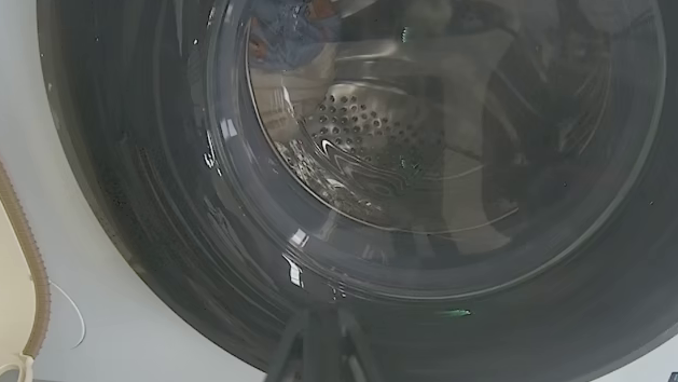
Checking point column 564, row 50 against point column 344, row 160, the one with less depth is point column 564, row 50.
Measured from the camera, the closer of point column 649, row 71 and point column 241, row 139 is point column 649, row 71.
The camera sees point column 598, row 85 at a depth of 33 centimetres.
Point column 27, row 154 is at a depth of 41 centimetres.
